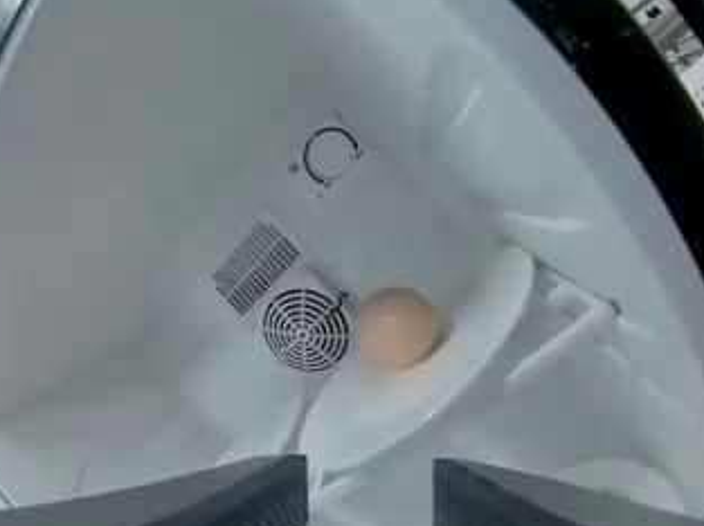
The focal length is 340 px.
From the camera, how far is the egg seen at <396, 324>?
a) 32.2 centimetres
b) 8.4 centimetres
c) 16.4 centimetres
c
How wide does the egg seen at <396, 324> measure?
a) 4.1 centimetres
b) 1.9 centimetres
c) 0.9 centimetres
a
